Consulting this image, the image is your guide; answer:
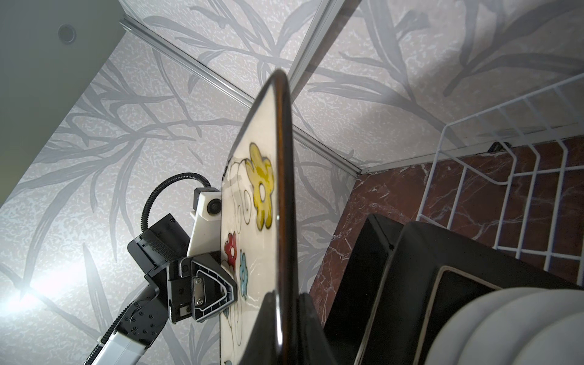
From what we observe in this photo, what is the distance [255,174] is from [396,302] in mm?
176

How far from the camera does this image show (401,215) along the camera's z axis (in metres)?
0.506

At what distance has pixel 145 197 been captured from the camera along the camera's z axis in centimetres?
67.1

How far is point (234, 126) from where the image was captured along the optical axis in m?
0.749

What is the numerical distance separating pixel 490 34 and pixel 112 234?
958 millimetres

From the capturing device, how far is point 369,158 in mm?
729

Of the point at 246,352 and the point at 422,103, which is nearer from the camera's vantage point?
the point at 246,352

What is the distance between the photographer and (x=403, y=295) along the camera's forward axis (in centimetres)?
18.8

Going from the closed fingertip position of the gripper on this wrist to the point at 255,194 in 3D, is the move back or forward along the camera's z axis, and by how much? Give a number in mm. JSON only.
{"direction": "forward", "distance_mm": 24}

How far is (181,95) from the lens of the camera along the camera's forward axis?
0.712 metres

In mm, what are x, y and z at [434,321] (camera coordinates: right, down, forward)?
(128, 110, 174)

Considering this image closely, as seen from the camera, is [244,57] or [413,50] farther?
[244,57]

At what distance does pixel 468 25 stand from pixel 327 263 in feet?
2.060

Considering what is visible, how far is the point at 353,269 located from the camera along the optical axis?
24.7cm

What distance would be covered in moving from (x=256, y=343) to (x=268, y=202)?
4.9 cm

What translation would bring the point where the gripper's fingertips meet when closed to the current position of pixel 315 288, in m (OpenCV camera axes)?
(0.106, 0.281, 0.601)

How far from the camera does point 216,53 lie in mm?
616

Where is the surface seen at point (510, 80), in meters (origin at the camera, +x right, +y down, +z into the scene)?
(0.342, -0.147, 0.310)

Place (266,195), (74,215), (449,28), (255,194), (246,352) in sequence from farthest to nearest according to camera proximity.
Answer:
(74,215) > (449,28) > (255,194) > (266,195) > (246,352)

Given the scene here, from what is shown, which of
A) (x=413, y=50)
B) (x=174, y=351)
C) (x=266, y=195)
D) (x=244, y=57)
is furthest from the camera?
(x=174, y=351)

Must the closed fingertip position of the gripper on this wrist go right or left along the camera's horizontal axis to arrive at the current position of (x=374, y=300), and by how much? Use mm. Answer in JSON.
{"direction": "right", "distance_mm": 97}

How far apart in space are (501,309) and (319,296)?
1.835 ft

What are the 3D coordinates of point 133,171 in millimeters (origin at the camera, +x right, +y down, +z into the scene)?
(-488, -38, 666)

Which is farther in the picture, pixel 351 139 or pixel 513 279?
pixel 351 139

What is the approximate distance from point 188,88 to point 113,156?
319mm

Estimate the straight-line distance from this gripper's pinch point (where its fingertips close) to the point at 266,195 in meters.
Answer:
0.046

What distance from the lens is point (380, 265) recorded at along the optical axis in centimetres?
23.6
